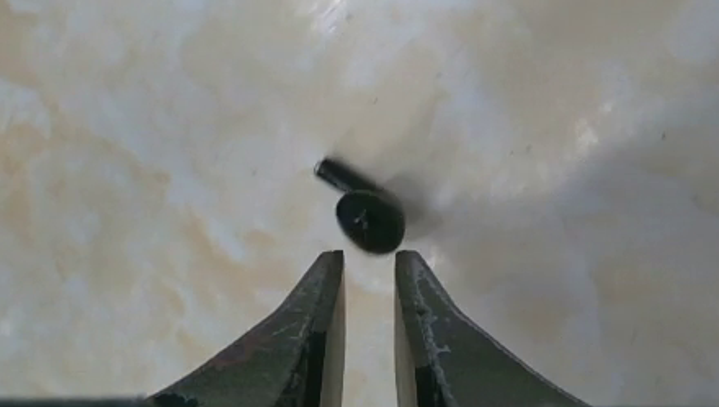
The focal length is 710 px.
**the depth at the spot at pixel (x=77, y=146)?**
About 22.6 centimeters.

**How far does the camera sit from the spot at pixel (x=108, y=368)?**
About 23.2 centimeters.

**Looking at this photo, what's the depth of the spot at pixel (x=705, y=182)?**
About 14.7 centimeters.

